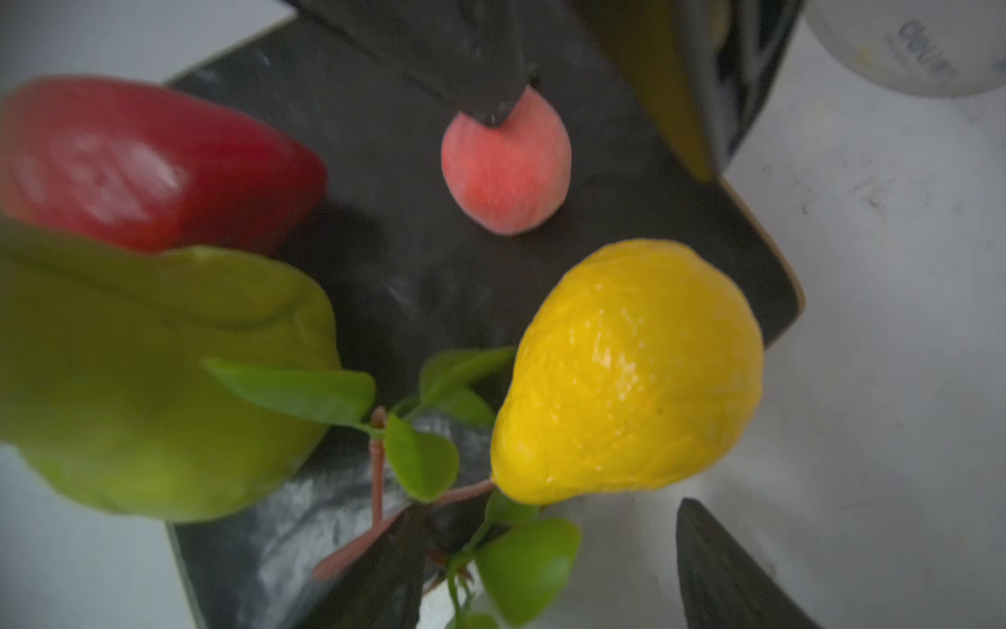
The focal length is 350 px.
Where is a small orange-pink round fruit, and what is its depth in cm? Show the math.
Location: (504, 166)
Edges: (448, 188), (569, 143)
Size in pixels = √((569 - 448)² + (188 - 143)²) = 129 px
Physical size ≈ 3.9 cm
Distance from the camera = focal length · physical size / size in pixels = 350 · 3.9 / 129 = 10.6 cm
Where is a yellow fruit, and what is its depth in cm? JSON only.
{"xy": [634, 396], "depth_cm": 5.7}
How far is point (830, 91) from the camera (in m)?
0.14
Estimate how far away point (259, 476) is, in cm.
8.4
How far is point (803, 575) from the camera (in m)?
0.11
